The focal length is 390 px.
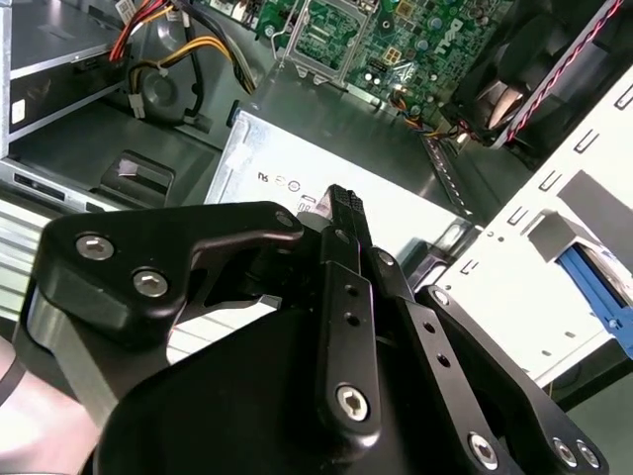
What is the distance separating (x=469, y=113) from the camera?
241 millimetres

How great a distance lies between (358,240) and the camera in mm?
130

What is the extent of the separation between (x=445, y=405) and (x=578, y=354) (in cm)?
54.2

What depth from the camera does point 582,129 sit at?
0.558ft

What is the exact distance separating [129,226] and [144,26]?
290 mm

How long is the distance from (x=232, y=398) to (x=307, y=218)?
84mm

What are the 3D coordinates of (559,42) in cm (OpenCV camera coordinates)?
(11.8, -9.4, 18.7)

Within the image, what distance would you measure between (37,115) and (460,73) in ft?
0.959

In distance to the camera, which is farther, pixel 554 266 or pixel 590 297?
pixel 554 266

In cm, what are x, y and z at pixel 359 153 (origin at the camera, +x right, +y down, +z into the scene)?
(2.5, -4.6, 21.9)

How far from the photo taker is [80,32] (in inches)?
10.42

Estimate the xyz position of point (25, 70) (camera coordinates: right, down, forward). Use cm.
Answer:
(-15.2, -8.6, 20.2)

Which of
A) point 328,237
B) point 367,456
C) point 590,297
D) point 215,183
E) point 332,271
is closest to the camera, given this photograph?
point 367,456

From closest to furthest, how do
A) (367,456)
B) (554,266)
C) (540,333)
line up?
1. (367,456)
2. (554,266)
3. (540,333)

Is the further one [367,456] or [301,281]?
[301,281]

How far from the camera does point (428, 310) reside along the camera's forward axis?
0.335ft

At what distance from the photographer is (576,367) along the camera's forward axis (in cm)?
162.2

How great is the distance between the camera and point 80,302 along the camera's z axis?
67mm

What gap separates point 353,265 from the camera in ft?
0.363

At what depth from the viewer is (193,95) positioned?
33.4 centimetres

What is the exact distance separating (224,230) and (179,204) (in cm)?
18.4

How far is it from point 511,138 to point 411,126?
14.2 cm
